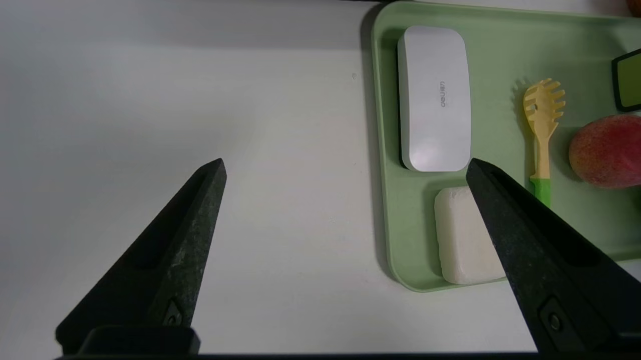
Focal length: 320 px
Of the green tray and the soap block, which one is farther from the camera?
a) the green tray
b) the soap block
a)
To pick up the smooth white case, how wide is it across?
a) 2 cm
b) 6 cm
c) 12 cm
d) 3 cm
b)
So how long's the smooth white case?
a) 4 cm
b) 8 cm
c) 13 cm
c)
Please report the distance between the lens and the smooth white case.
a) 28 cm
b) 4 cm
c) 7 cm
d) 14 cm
a)
